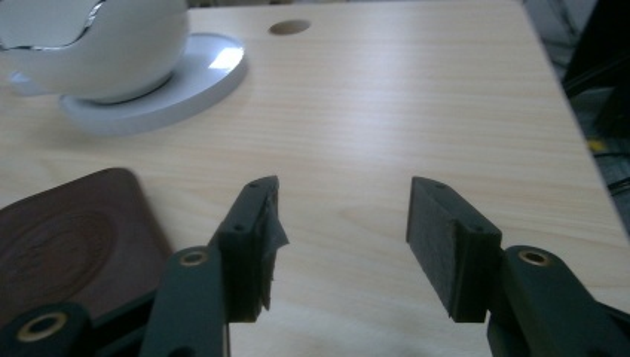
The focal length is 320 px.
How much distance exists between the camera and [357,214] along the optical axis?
0.16 m

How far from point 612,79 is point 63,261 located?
1.27 metres

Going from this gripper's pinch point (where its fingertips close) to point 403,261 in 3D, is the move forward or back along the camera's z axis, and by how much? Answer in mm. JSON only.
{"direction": "forward", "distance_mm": 28}

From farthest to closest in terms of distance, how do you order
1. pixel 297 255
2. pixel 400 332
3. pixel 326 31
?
pixel 326 31, pixel 297 255, pixel 400 332

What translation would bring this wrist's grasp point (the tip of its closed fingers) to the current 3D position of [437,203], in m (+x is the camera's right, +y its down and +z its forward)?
(0.023, 0.000, -0.030)

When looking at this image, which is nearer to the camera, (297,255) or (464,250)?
(464,250)

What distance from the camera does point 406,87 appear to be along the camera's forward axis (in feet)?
0.80

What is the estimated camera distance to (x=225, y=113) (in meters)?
0.25

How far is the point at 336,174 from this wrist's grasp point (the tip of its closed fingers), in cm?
7.4

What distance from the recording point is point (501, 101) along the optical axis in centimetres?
21.2

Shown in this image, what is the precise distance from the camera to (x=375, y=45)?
0.30m

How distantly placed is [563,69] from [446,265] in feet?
5.37

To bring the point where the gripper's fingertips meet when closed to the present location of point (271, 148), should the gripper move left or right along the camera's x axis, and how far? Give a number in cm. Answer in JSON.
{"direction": "left", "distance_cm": 3.7}

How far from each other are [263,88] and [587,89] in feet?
4.06

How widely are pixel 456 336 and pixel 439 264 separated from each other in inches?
2.07

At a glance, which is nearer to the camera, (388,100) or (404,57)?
(388,100)

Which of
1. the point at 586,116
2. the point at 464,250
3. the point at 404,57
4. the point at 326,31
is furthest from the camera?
the point at 586,116

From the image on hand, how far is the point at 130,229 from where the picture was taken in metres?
0.15

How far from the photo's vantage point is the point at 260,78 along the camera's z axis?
0.940 ft

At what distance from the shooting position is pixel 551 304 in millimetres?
54

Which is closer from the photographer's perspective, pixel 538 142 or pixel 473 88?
pixel 538 142

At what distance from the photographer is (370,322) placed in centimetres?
12.3

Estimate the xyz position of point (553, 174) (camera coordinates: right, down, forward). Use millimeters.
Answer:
(121, -2, 163)

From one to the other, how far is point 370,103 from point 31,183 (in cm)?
23.9

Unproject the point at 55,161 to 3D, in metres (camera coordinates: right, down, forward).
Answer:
(-0.187, -0.012, 0.232)

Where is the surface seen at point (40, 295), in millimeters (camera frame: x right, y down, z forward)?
(-109, 47, 128)
